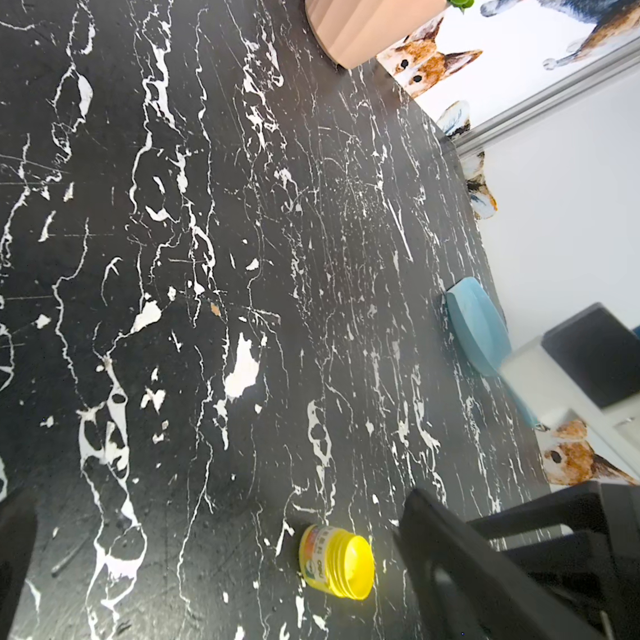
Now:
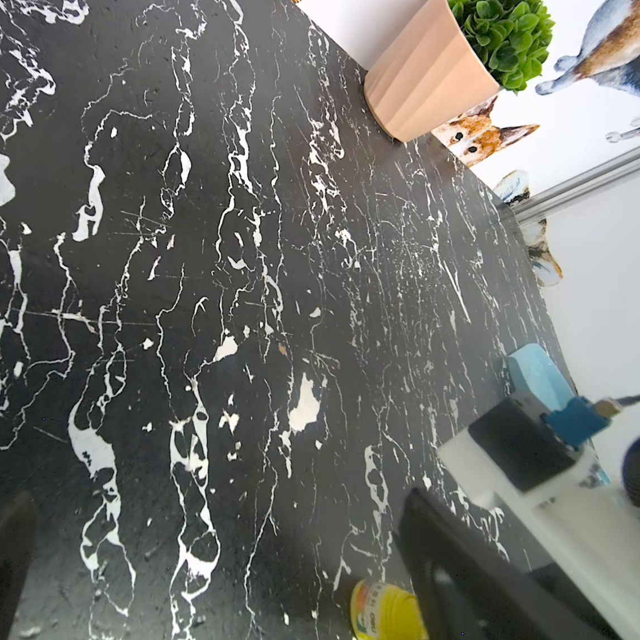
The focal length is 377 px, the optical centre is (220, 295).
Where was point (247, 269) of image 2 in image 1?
[171, 220]
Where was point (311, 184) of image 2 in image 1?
[246, 117]
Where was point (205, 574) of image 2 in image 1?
[130, 574]
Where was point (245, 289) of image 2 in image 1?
[169, 245]
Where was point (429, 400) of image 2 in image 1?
[372, 344]
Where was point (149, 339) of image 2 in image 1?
[44, 316]
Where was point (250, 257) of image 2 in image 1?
[174, 206]
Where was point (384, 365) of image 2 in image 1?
[327, 315]
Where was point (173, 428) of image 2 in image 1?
[82, 417]
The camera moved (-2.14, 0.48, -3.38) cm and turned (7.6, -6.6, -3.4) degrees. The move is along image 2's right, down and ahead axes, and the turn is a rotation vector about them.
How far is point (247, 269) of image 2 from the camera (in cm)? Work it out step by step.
Same point in image 1: (171, 220)
Lens distortion: small
With the camera's turn undone = (171, 220) rotated by (-7.6, 6.6, 3.4) degrees = (218, 270)
Disparity in x = 218 − 247 = -29 px
Pixels from centre = 218 − 220 = -2 px
Depth = (focal length × move right − pixels from centre × move ahead) / disparity = (377 × (-2.14) − (-2) × (-3.38)) / (-29) = (-806.78 − 6.76) / (-29) = -813.54 / (-29) = 28.1 cm
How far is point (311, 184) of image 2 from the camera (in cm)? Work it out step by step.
Same point in image 1: (246, 117)
Lens distortion: small, but non-square pixels can throw off triangulation
Depth ≈ 36.6 cm
